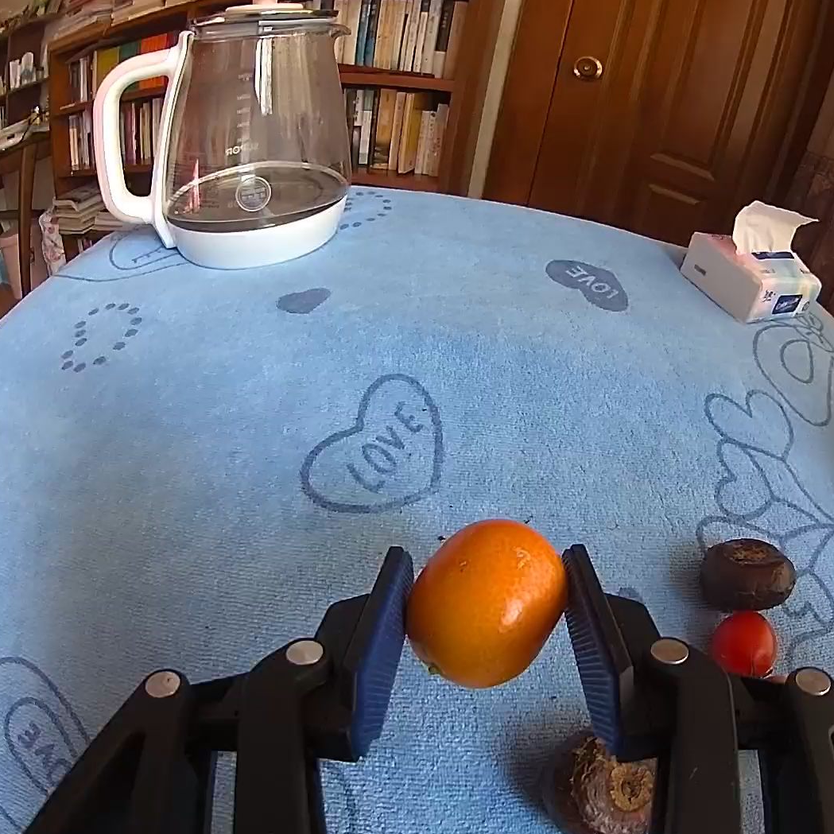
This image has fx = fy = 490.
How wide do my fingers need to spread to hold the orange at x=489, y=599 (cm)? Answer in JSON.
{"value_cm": 3.2}
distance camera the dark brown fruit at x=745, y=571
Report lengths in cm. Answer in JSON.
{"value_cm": 16.3}
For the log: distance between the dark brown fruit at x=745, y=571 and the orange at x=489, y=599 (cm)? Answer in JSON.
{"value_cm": 11.9}
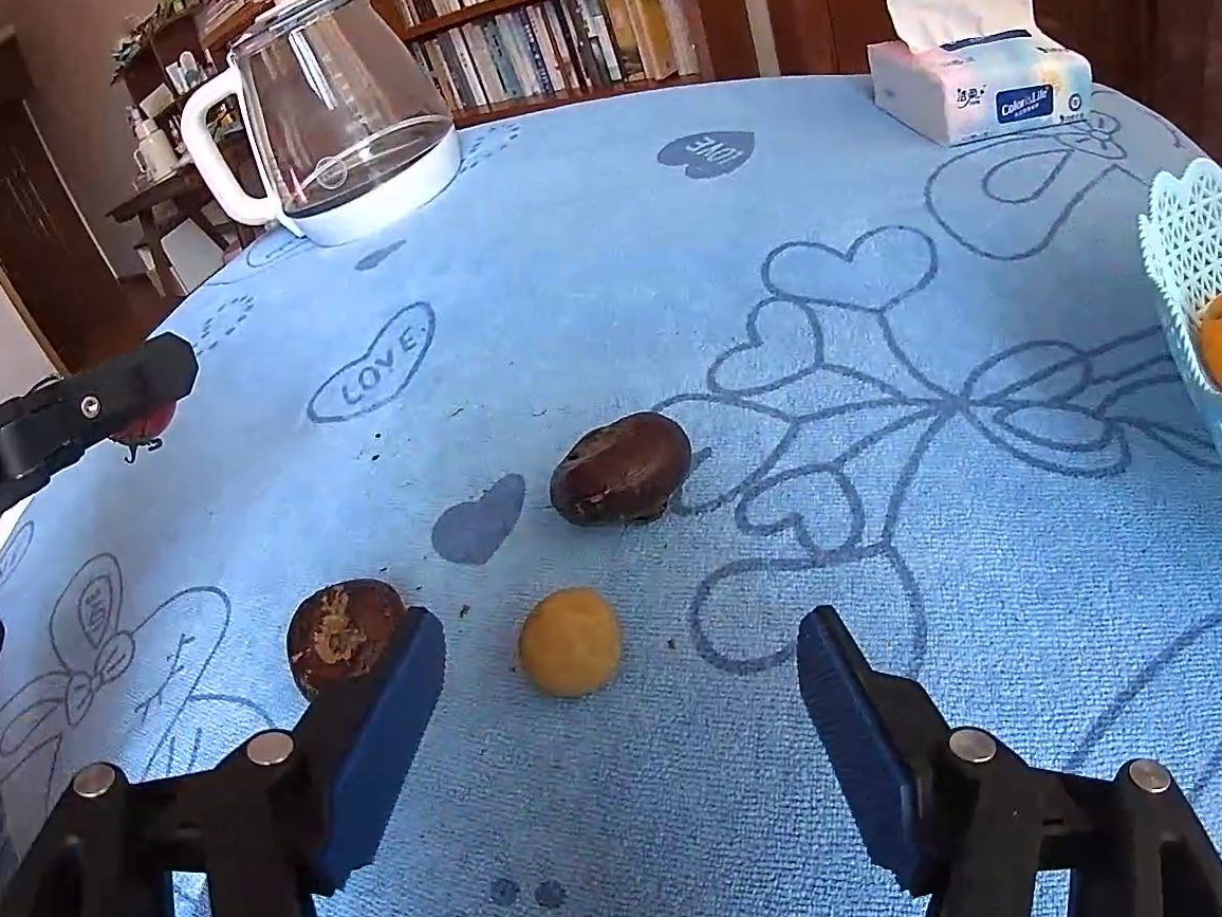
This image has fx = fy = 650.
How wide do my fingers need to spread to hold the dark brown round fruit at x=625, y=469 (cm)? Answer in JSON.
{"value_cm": 3.9}
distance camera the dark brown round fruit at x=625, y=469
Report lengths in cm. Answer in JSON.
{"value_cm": 17.5}
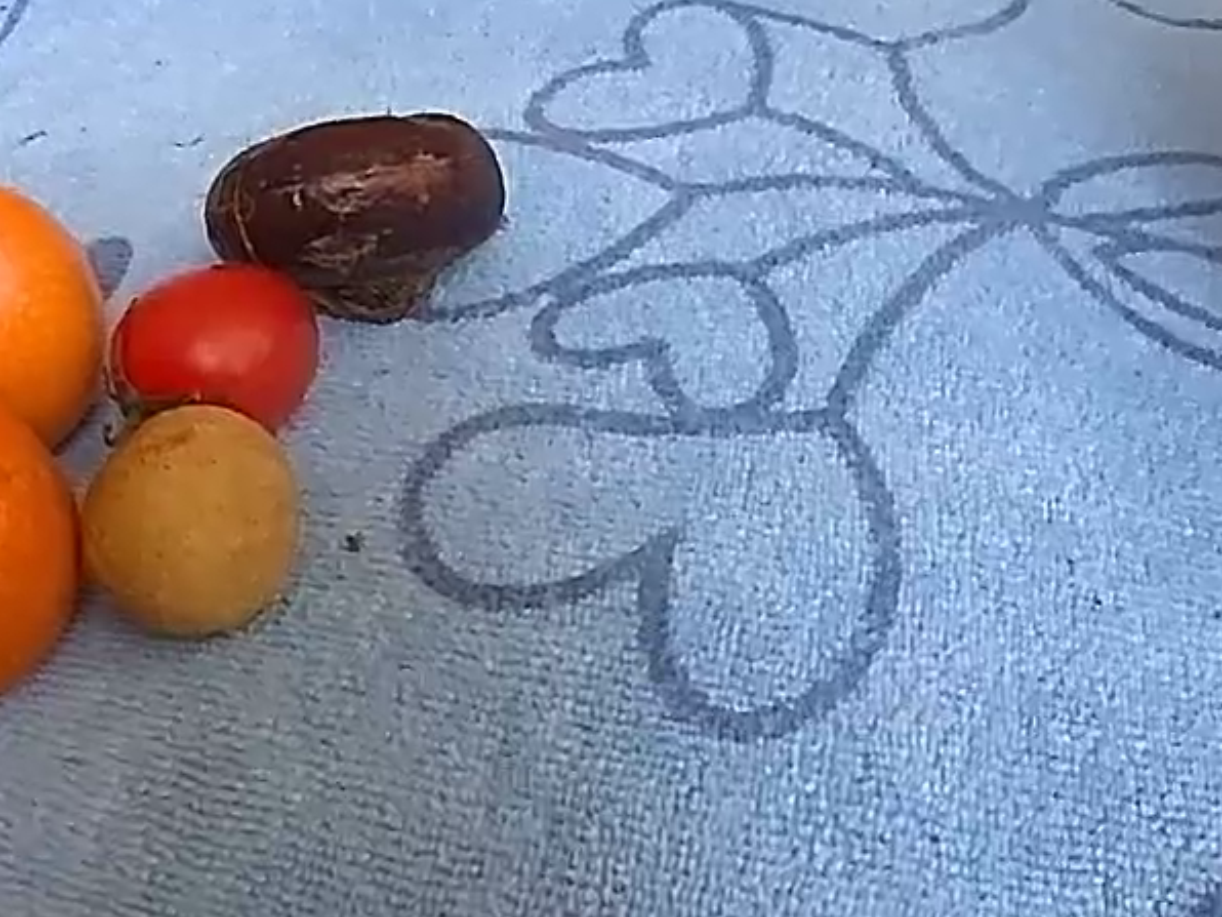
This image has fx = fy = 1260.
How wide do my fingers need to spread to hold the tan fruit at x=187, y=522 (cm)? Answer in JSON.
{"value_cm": 2.4}
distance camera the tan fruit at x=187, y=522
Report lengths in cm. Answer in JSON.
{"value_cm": 13.5}
